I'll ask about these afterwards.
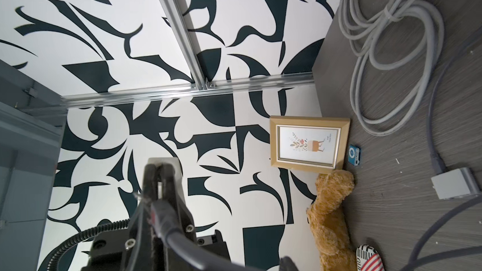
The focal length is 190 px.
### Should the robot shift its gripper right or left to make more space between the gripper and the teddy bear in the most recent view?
left

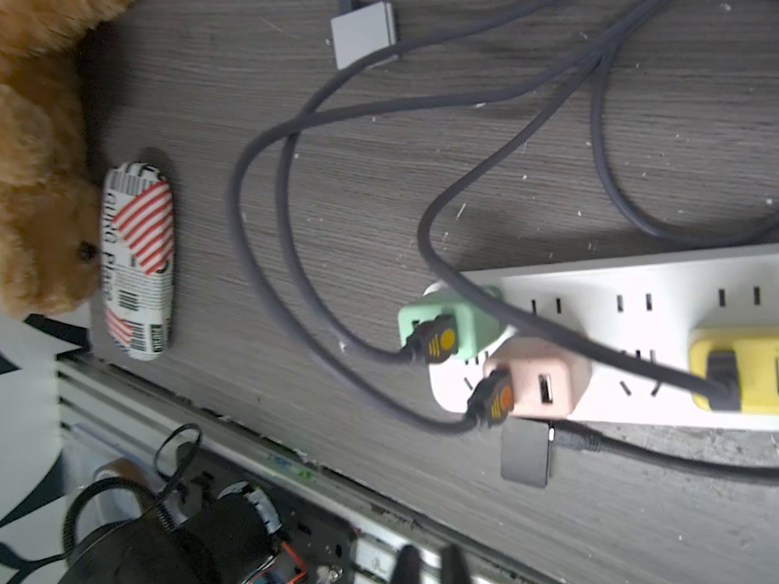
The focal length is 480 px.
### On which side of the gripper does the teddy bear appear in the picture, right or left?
left

